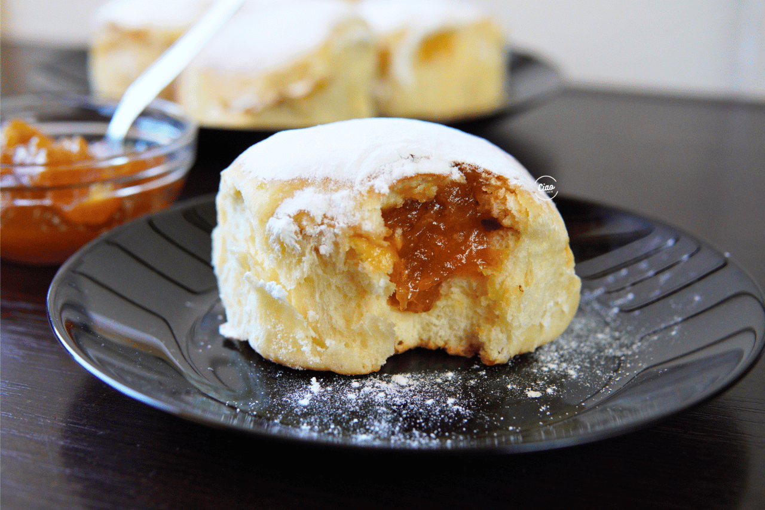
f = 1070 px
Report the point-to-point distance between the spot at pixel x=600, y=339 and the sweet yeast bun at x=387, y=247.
0.059 meters
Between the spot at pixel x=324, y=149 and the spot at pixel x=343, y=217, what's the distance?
0.020 meters
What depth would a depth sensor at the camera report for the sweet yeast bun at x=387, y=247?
0.249 meters
